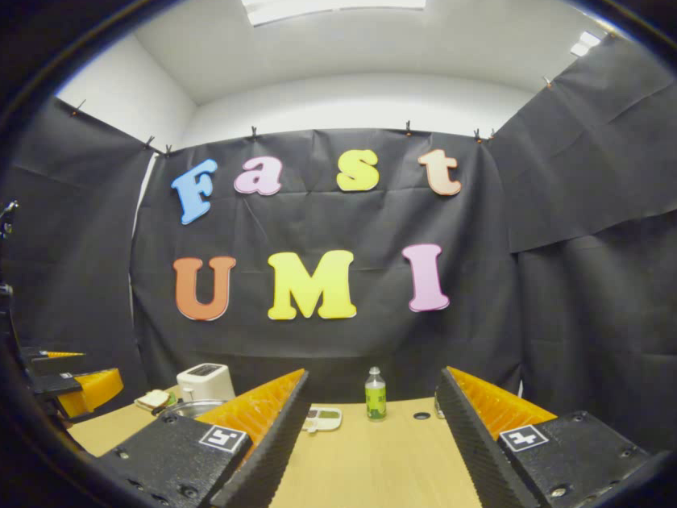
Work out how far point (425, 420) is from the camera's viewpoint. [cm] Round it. 59 centimeters
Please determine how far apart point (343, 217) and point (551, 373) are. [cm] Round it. 115 centimeters
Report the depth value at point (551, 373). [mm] 609 millimeters
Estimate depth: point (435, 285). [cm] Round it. 100 centimeters
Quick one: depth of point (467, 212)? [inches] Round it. 42 inches
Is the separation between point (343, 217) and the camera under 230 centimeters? yes
